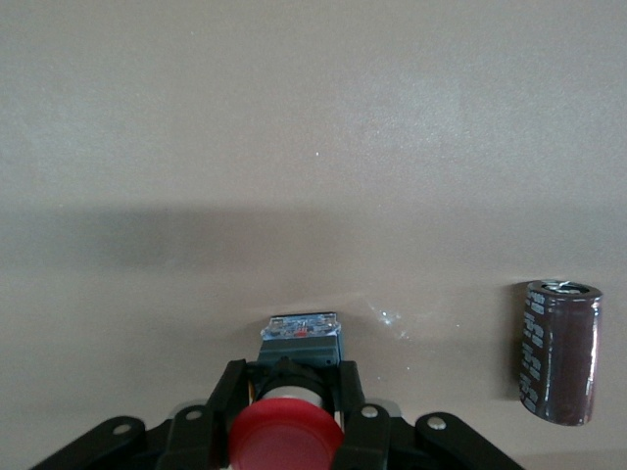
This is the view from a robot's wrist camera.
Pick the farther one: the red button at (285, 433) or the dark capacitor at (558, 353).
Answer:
The dark capacitor
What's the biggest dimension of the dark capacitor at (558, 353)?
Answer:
About 6 cm
